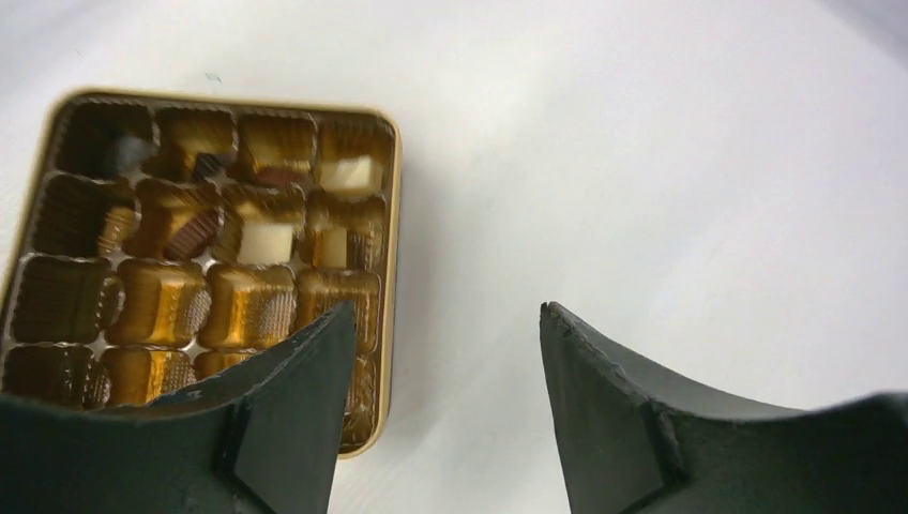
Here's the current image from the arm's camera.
> In a straight line, how far is the small shiny dimpled tray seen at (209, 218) from the fingertips? [meters] Number only.
0.168
